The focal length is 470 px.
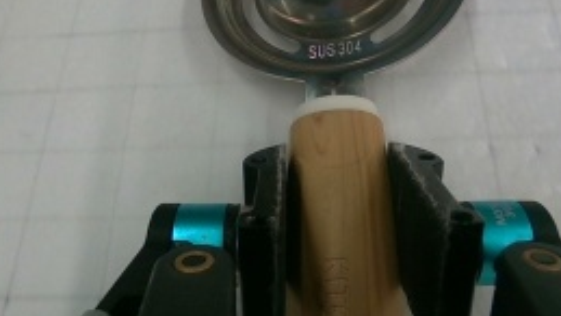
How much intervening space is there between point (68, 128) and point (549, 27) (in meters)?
0.138

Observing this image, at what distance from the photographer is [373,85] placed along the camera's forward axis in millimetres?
123

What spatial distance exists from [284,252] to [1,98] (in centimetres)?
11.0

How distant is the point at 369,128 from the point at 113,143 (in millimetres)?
74

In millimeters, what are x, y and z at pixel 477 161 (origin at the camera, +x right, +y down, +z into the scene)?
(49, 1, 116)

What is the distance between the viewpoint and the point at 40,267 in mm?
117

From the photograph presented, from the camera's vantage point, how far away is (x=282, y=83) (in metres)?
0.131

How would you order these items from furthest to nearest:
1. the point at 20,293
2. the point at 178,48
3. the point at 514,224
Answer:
1. the point at 178,48
2. the point at 20,293
3. the point at 514,224

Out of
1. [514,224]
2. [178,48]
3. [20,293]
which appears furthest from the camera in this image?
[178,48]

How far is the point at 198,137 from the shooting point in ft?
0.418

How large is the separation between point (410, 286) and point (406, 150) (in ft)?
0.081

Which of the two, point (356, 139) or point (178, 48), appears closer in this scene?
point (356, 139)

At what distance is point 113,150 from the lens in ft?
0.422

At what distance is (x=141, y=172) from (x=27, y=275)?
3.7cm

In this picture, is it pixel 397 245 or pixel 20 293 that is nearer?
pixel 397 245

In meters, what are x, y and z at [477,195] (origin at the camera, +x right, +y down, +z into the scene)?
(0.047, 0.009, 0.112)

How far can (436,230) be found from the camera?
6.7 cm

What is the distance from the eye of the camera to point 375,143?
90 millimetres

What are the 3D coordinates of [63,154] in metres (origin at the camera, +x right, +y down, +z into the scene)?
(-0.059, -0.001, 0.130)

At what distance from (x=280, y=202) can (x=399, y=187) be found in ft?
0.077

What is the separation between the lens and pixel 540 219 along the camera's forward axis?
0.071 m

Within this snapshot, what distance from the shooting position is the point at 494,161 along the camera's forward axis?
115mm

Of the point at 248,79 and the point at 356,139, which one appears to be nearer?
the point at 356,139
